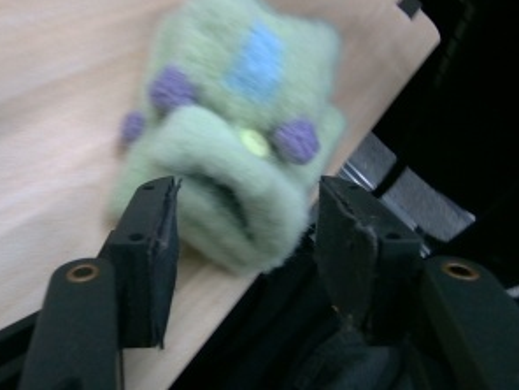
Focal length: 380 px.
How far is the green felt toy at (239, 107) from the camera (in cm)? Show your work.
Physical size ~ 9.1 cm
Opposite edges: (188, 242), (276, 13)
Size in pixels = sqrt((276 - 188)**2 + (242 - 13)**2) = 245 px
Depth = focal length * physical size / size in pixels = 380 * 9.1 / 245 = 14.1 cm
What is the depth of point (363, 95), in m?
0.24
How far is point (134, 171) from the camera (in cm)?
11.6
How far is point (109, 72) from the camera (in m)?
0.16
